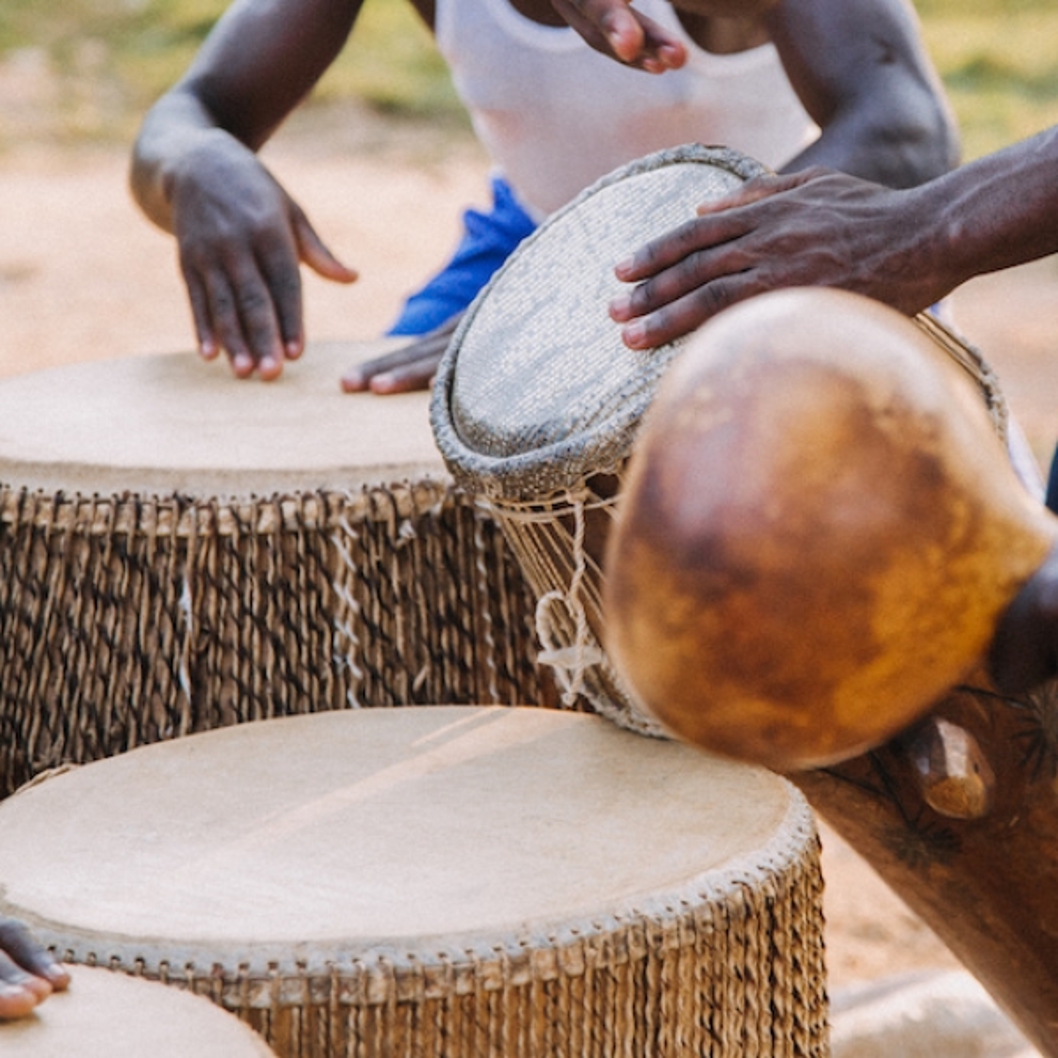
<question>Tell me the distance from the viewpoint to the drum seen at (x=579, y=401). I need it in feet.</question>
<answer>5.5 ft.</answer>
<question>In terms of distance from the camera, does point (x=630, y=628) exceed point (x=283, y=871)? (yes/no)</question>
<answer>no</answer>
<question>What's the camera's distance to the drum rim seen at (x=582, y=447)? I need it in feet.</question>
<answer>That's 5.3 ft.</answer>
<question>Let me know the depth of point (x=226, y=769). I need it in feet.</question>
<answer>5.7 ft.</answer>
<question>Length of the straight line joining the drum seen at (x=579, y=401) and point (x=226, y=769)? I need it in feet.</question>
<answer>About 1.1 ft.</answer>
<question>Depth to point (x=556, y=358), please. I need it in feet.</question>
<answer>Estimated at 5.7 ft.</answer>
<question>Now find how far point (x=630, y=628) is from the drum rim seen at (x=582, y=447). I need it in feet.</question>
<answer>I'd say 1.4 ft.</answer>
